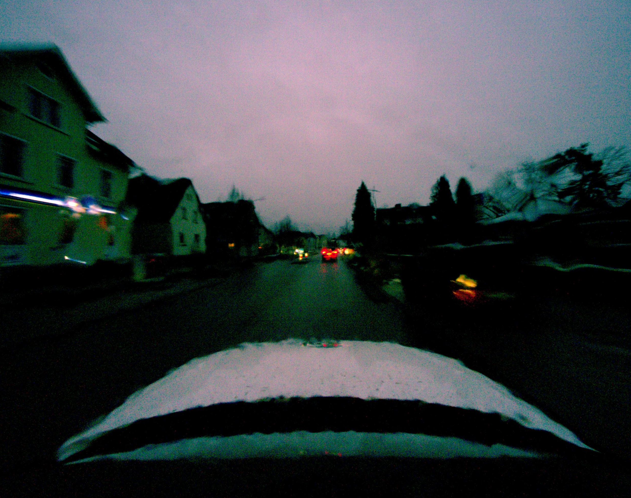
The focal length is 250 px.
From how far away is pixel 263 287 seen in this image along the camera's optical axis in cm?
989

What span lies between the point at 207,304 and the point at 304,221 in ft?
63.2

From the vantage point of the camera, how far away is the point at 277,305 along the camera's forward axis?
23.1ft

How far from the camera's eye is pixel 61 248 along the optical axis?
12515 mm

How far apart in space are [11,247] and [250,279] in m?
11.8

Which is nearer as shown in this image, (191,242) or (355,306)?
(355,306)

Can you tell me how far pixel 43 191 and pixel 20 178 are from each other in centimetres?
100

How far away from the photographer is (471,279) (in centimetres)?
451

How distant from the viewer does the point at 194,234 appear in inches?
1189

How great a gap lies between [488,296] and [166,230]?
27391 mm

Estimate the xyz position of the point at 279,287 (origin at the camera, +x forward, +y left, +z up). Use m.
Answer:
(9.96, 1.44, -1.52)

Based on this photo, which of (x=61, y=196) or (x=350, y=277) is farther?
(x=61, y=196)

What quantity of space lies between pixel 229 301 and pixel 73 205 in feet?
48.2

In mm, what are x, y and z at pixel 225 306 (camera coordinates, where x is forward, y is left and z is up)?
(7053, 2546, -1599)

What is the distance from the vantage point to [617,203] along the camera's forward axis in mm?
5386

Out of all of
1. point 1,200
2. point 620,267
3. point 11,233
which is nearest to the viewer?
point 620,267

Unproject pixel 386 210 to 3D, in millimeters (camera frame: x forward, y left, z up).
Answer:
(42744, -12277, 6650)

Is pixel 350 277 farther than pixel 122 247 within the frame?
No

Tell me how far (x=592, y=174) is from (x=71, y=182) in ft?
204

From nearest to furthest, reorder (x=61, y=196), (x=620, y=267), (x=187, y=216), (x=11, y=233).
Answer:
(x=620, y=267)
(x=11, y=233)
(x=61, y=196)
(x=187, y=216)

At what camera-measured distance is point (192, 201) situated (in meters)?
29.5

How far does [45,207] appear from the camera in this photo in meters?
13.8

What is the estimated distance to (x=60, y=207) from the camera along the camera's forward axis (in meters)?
14.5
